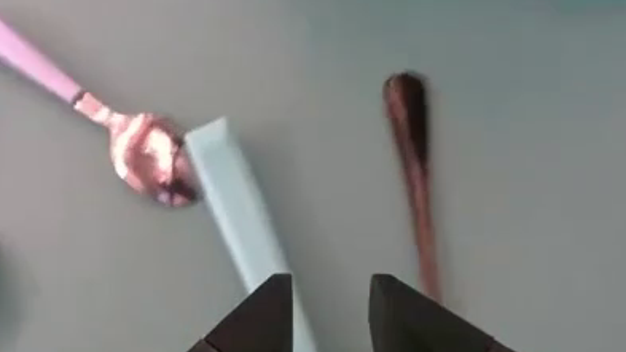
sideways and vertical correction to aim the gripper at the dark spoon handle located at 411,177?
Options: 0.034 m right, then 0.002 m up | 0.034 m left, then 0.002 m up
0.034 m right, then 0.002 m up
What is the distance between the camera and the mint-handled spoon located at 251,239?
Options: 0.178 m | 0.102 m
0.178 m
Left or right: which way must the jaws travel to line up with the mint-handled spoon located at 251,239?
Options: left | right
left
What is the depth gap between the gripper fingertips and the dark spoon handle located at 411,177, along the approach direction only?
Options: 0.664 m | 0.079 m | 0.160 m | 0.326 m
0.079 m
